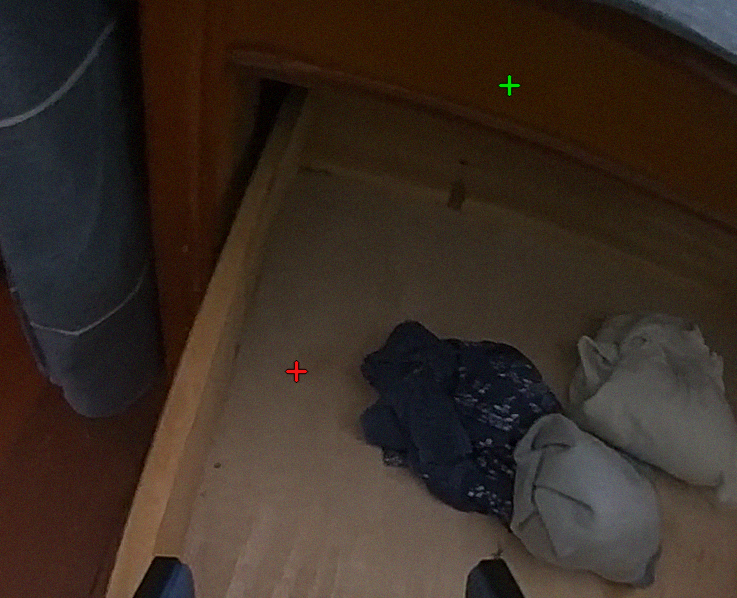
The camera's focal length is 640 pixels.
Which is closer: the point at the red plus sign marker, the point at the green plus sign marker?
The point at the green plus sign marker.
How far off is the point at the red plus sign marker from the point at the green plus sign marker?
162 mm.
